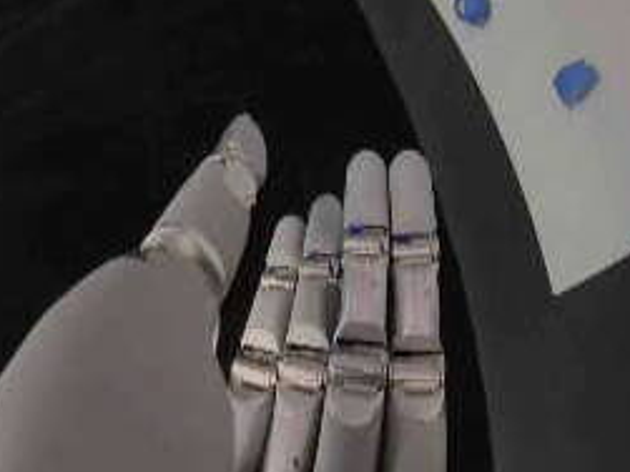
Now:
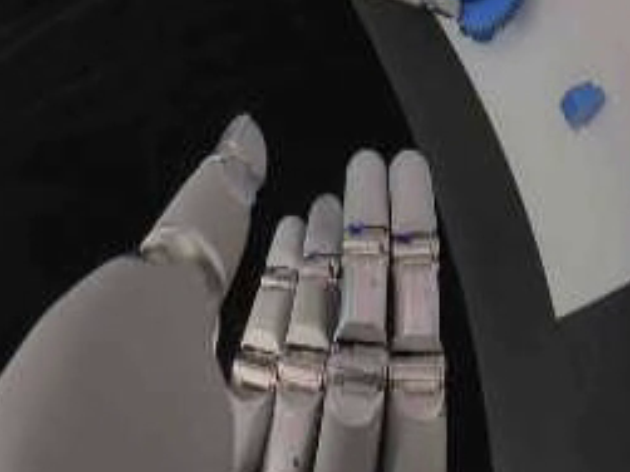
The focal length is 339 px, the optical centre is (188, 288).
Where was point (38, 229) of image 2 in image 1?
[37, 223]
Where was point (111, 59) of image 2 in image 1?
[109, 52]
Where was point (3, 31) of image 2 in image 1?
[1, 26]
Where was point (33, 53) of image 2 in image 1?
[31, 48]
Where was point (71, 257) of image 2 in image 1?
[70, 250]
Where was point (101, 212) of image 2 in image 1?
[100, 204]
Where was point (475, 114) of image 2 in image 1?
[474, 101]
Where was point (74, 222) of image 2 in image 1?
[73, 215]
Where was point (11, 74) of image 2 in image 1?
[9, 68]
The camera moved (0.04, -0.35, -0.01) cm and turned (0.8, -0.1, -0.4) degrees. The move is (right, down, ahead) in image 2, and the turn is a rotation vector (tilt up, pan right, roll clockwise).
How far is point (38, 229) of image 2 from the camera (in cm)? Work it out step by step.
In image 1: (37, 223)
Lens distortion: too large to triangulate
Depth by eye ≈ 71.0 cm
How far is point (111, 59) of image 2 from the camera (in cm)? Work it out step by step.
In image 1: (109, 52)
Lens distortion: too large to triangulate
Depth by eye ≈ 80.0 cm
